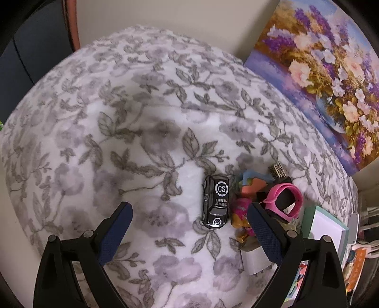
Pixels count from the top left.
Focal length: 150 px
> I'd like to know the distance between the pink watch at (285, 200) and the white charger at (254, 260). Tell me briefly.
Looks like 9.2 centimeters.
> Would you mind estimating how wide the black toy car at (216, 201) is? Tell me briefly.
About 3.3 centimeters across.
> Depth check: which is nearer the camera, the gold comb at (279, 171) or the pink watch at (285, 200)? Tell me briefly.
It looks like the pink watch is nearer.
